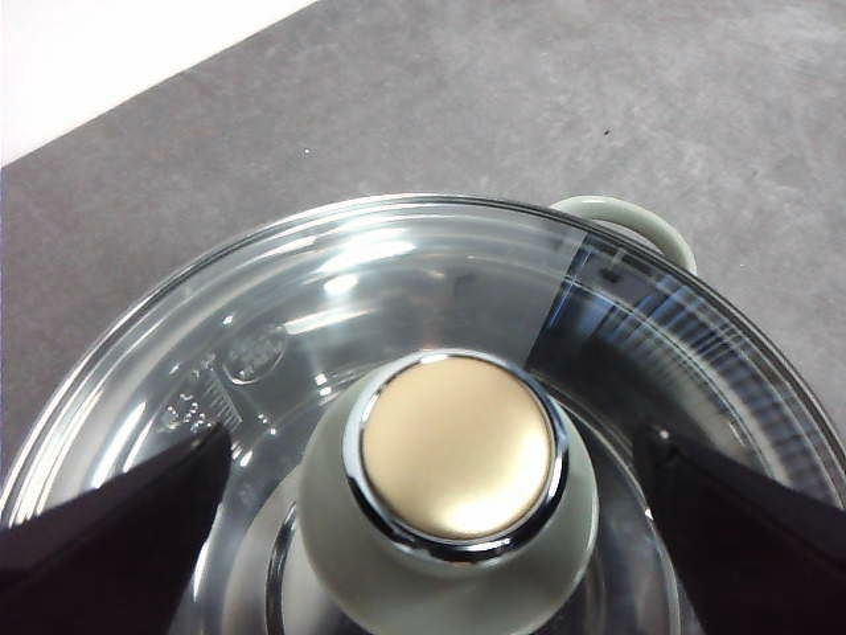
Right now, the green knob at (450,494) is 0.6 inches from the gripper tips.
